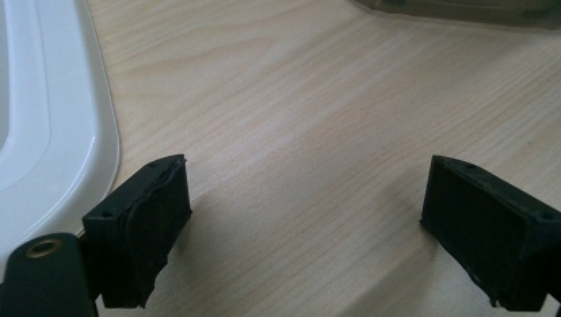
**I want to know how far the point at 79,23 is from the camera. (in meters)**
About 0.136m.

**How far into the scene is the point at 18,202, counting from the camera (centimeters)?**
Somewhere near 9.5cm.

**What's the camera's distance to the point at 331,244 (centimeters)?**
10.3cm from the camera.

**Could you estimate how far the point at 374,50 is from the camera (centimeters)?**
The depth is 14.3cm.

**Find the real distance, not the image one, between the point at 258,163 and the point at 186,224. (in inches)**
Around 1.4in, point to point.

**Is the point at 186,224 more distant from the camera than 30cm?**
no

